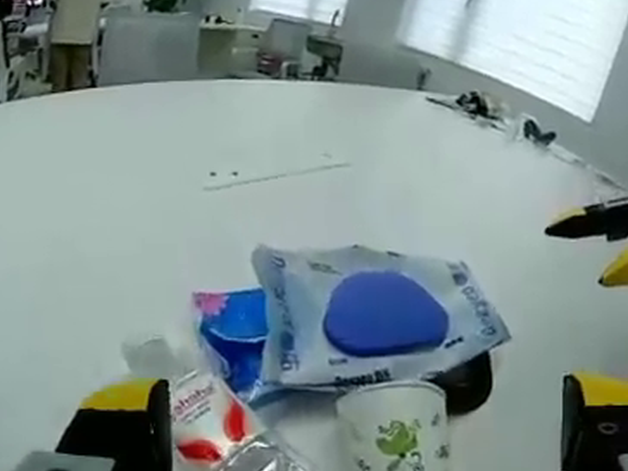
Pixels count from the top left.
The depth of the point at (240, 81) is 1.03m.
The z-distance from the camera to the point at (490, 440) is 0.24m.
The estimated depth of the point at (492, 88) from the camera is 2.23m.
Subtracting the depth of the point at (594, 97) from that of the point at (516, 62) gives 0.33m.
Looking at the point at (458, 385) and the point at (542, 94), the one further back is the point at (542, 94).
The Euclidean distance from the point at (594, 97) to the point at (458, 385) measures 2.42m.
As the crow flies, the point at (542, 94) to the point at (492, 88) is 0.38m.
